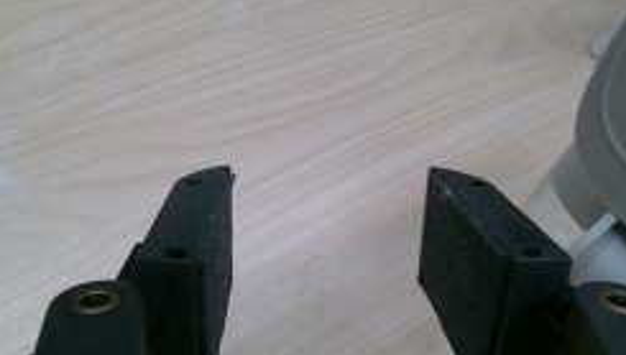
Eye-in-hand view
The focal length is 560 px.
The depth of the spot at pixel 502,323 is 3.2 inches.
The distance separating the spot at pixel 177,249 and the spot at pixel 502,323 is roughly 2.0 inches.
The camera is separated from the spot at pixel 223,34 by 12.3 inches.
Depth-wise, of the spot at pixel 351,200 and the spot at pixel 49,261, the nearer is the spot at pixel 49,261.
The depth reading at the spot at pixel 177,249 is 3.2 inches.
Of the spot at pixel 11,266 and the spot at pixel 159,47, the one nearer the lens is the spot at pixel 11,266.
